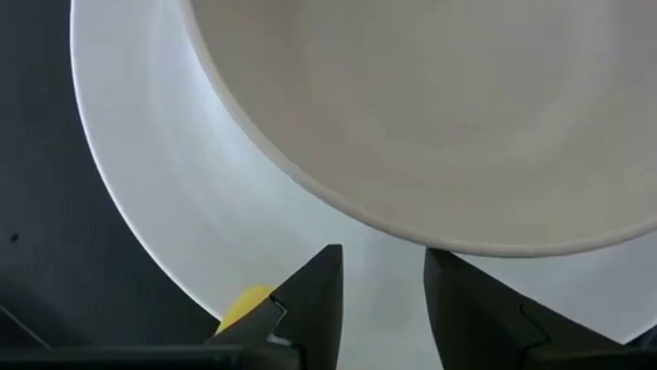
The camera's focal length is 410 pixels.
Using depth, how far is the surface at x=280, y=89 from the surface at x=301, y=168? Tell me briefly. approx 5.3 centimeters
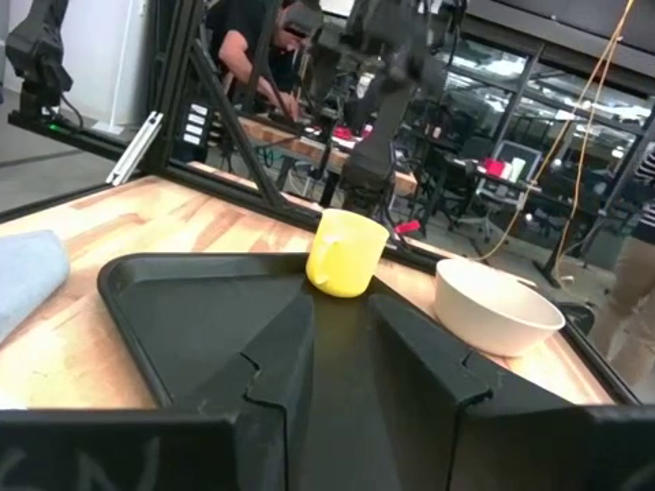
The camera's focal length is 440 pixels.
Using depth, how far is the surface at x=168, y=36 from the surface at x=258, y=177? Tell me briefly. approx 26.6 centimeters
